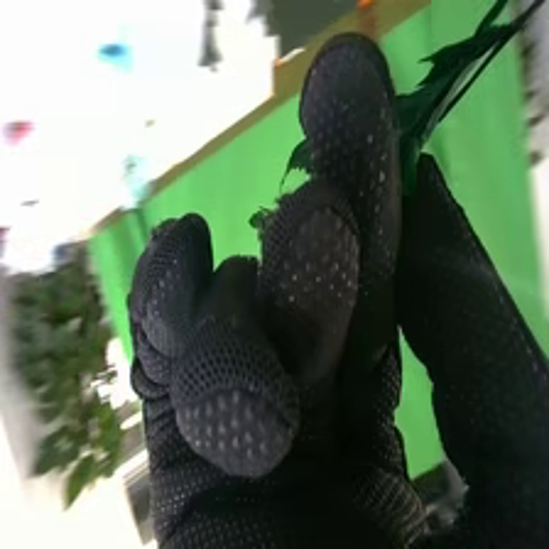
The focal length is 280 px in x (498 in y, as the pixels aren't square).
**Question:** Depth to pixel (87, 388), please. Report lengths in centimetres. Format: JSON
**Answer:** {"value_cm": 259.6}

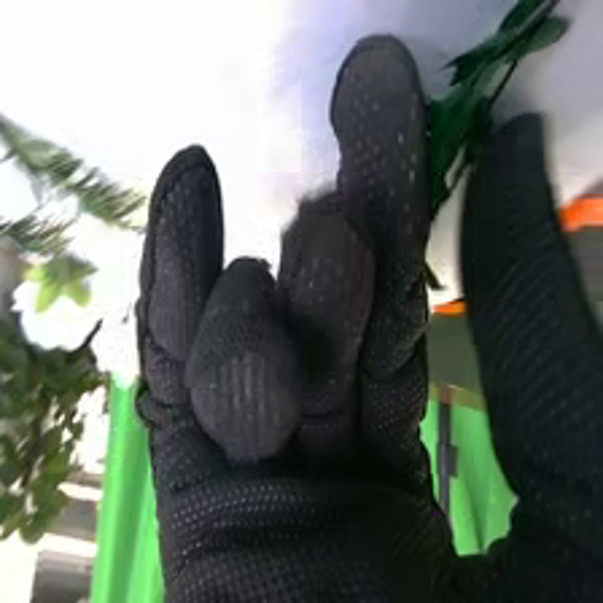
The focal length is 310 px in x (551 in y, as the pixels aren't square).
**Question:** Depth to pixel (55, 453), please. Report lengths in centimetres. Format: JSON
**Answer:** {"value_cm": 241.9}

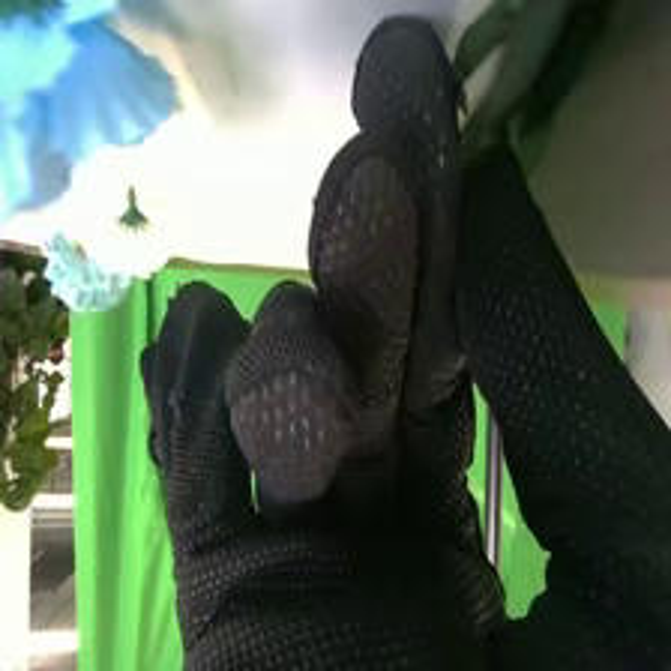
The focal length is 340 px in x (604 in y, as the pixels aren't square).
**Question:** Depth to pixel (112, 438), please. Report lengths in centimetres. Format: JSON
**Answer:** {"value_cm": 115.7}

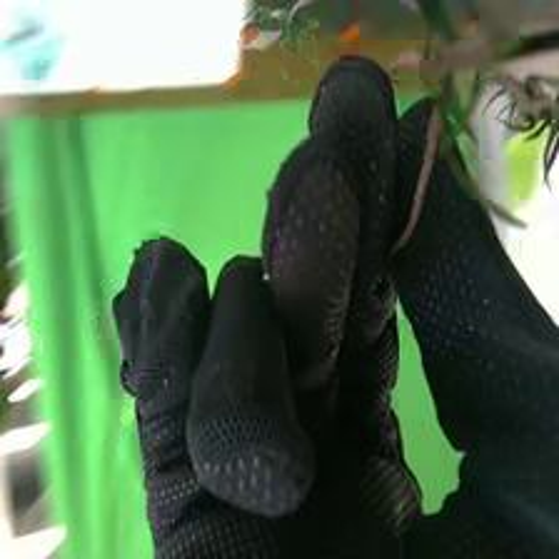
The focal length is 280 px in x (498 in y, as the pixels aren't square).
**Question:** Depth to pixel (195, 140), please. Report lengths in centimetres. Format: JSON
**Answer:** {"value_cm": 122.7}

